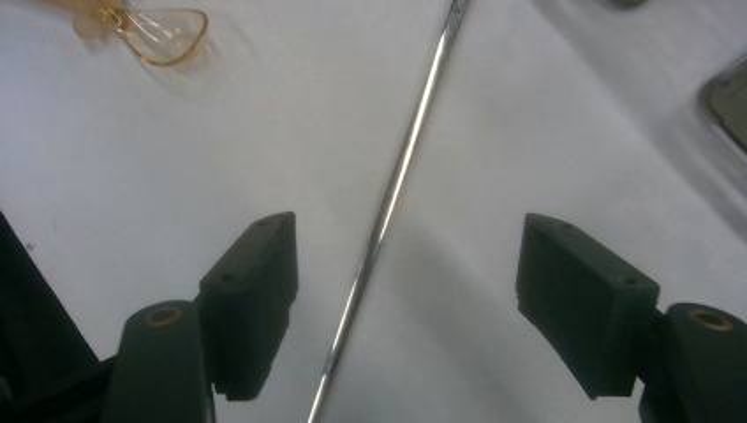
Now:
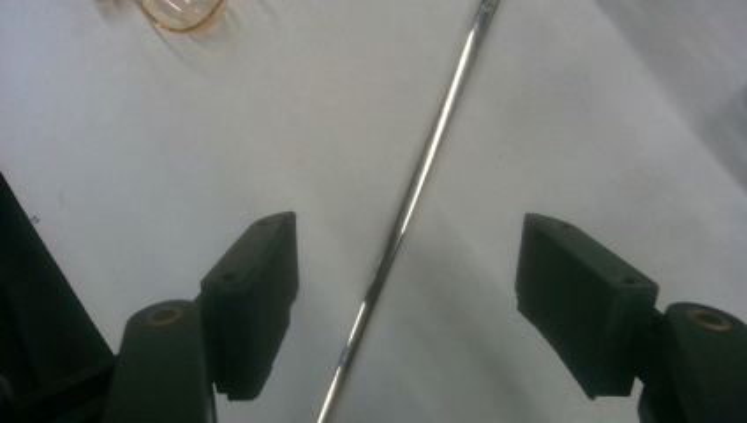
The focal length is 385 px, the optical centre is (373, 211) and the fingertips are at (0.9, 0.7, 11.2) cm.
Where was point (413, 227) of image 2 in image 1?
[392, 231]
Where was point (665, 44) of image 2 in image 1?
[615, 59]
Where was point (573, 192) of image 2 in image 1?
[547, 192]
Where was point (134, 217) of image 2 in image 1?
[125, 239]
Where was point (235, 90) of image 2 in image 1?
[217, 116]
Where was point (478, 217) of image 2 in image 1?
[456, 218]
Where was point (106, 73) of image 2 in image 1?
[95, 105]
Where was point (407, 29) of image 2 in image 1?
[377, 54]
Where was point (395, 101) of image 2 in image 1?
[369, 117]
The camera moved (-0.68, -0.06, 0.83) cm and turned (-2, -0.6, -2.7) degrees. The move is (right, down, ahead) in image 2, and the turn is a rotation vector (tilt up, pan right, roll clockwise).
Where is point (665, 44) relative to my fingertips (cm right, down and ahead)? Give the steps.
In image 1: (615, 59)
Lens distortion: small
With the camera's turn undone = (615, 59) rotated by (2, 0.6, 2.7) degrees = (632, 54)
Disparity in x = 632 − 665 = -33 px
Pixels from centre = 632 − 373 = 259 px
Depth = (focal length × move right − pixels from centre × move ahead) / disparity = (385 × (-0.68) − 259 × 0.83) / (-33) = (-261.8 − 214.97) / (-33) = -476.77 / (-33) = 14.4 cm
Right of the camera = (x − centre x) × depth / focal length = (665 − 373) × 14.4 / 385 = 10.9 cm
Down from the camera = (y − centre y) × depth / focal length = (44 − 211) × 14.4 / 385 = -6.2 cm
Offset = (right, down, depth) − fingertips = (10.9, -6.2, 14.4) − (0.9, 0.7, 11.2) = (10.0, -6.9, 3.2) cm
Would closing now pinch that exact spot? no
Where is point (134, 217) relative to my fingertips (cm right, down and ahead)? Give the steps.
In image 1: (125, 239)
Lens distortion: small
With the camera's turn undone = (125, 239) rotated by (2, 0.6, 2.7) degrees = (130, 214)
Disparity in x = 130 − 134 = -4 px, too small to triangulate
Depth ≈ 14.1 cm
Right of the camera = (x − centre x) × depth / focal length = (134 − 373) × 14.1 / 385 = -8.8 cm
Down from the camera = (y − centre y) × depth / focal length = (217 − 211) × 14.1 / 385 = 0.2 cm
Offset = (right, down, depth) − fingertips = (-8.8, 0.2, 14.1) − (0.9, 0.7, 11.2) = (-9.7, -0.5, 2.9) cm
Would closing now pinch that exact spot? no
